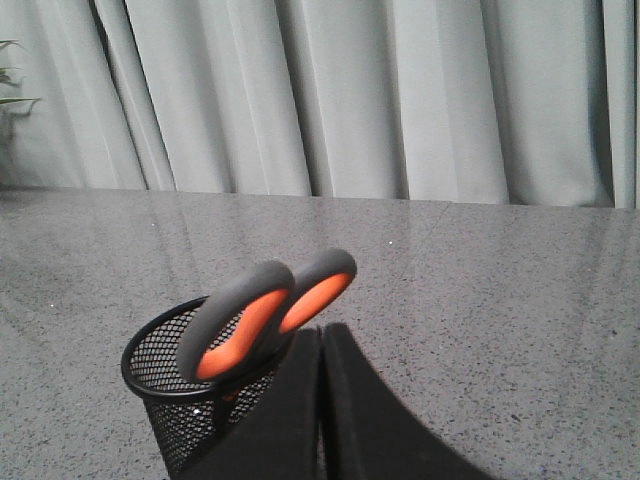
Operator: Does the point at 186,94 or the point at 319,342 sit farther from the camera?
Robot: point at 186,94
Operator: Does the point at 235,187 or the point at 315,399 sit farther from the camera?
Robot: point at 235,187
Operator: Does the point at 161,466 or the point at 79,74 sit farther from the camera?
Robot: point at 79,74
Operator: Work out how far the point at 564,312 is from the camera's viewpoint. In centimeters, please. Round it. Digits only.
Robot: 39
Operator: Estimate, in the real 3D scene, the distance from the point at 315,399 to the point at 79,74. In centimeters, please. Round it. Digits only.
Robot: 91
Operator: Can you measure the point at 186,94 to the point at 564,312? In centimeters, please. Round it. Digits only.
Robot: 62
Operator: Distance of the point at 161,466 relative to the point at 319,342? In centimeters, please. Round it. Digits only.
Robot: 25
